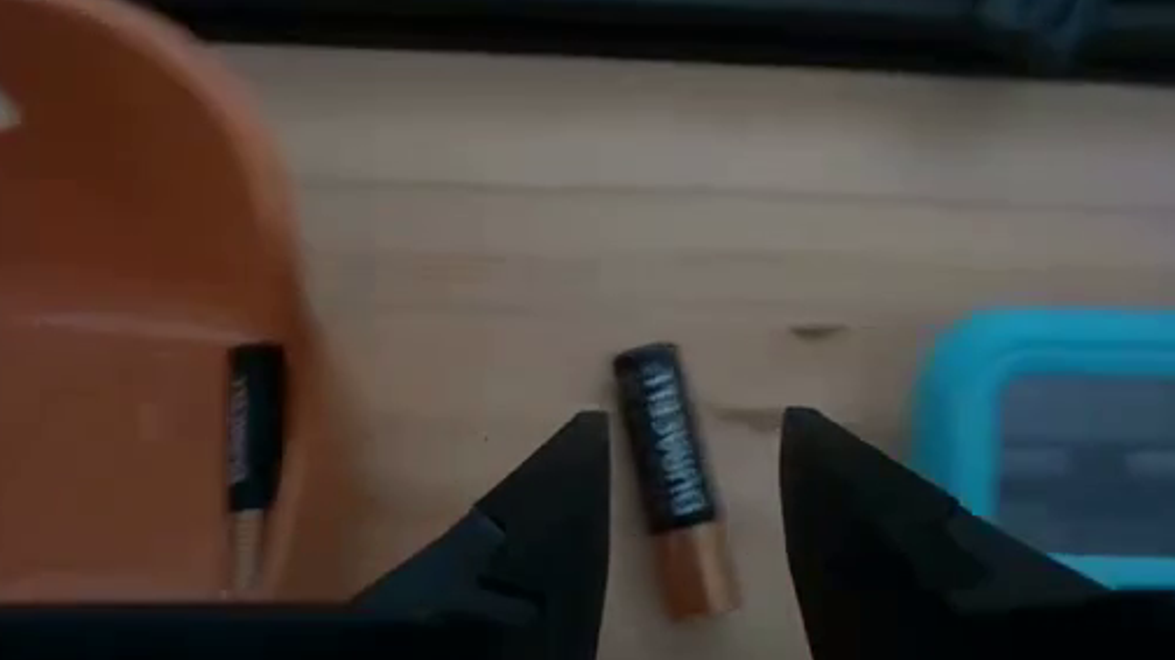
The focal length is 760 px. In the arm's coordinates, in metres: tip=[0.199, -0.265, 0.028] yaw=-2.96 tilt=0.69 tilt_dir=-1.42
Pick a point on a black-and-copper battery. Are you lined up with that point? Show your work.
Black-and-copper battery: at (679, 497)
Going straight down, the gripper lands at: (657, 459)
Offset right in the picture ≈ 0.004 m
Offset up in the picture ≈ -0.007 m
Picture right, in the arm's axes = (cos(yaw), sin(yaw)) = (cos(-2.96), sin(-2.96)) = (-0.984, -0.181)
Picture up, in the arm's axes = (-sin(yaw), cos(yaw)) = (0.181, -0.984)
Move = offset right × picture right + offset up × picture up = 0.004 × (-0.984, -0.181) + (-0.007) × (0.181, -0.984) = (-0.005, 0.006) m
Target = tip + move = (0.199, -0.265) + (-0.005, 0.006) = (0.194, -0.259) m
Distance to move = √((-0.005)² + 0.006²) = 0.008 m
Lined up (within 0.02 m)? 0.008 < 0.02, so yes
